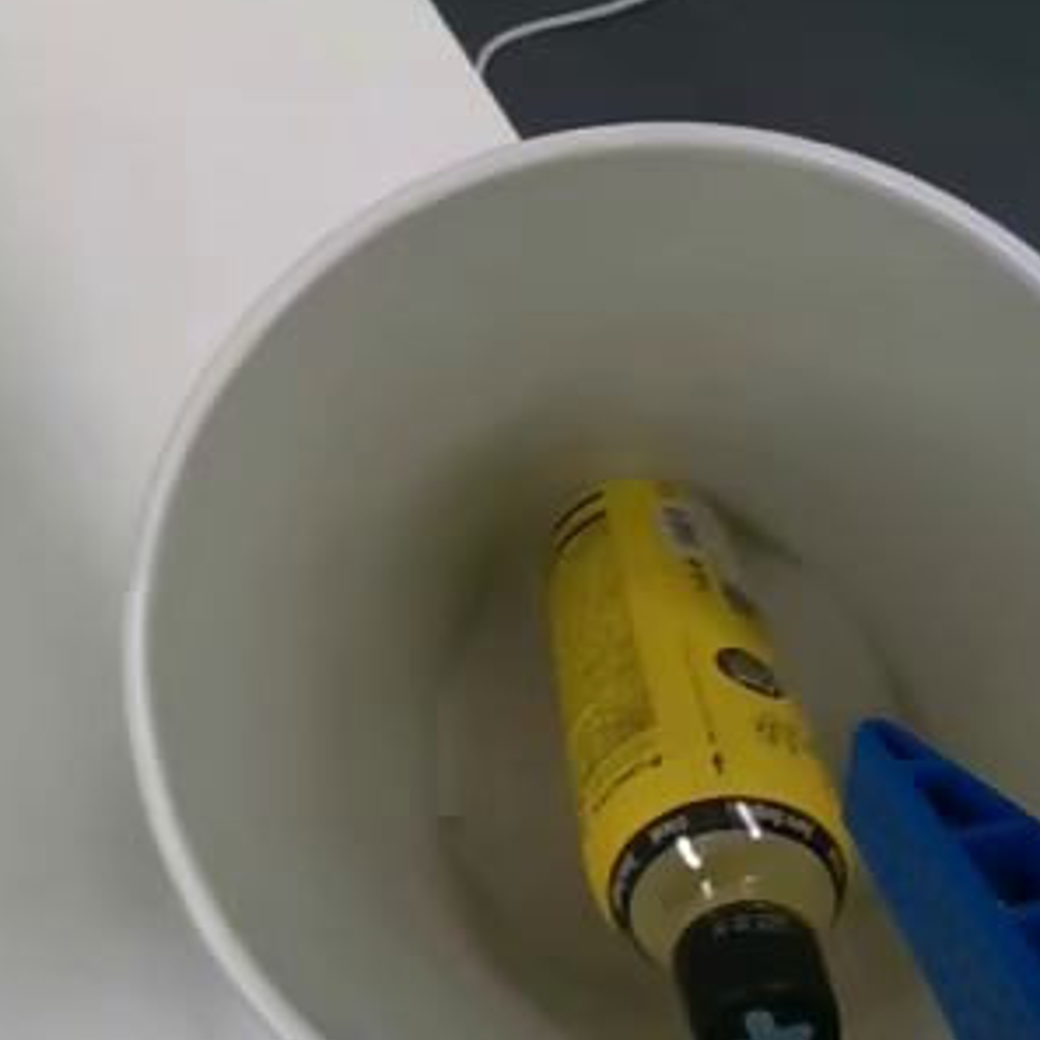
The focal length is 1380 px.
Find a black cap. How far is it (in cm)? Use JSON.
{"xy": [754, 992], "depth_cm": 27.8}
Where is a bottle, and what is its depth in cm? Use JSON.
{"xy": [702, 807], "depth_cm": 31.2}
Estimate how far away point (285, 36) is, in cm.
62.1
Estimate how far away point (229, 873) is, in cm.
27.7
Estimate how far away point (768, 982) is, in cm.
27.9
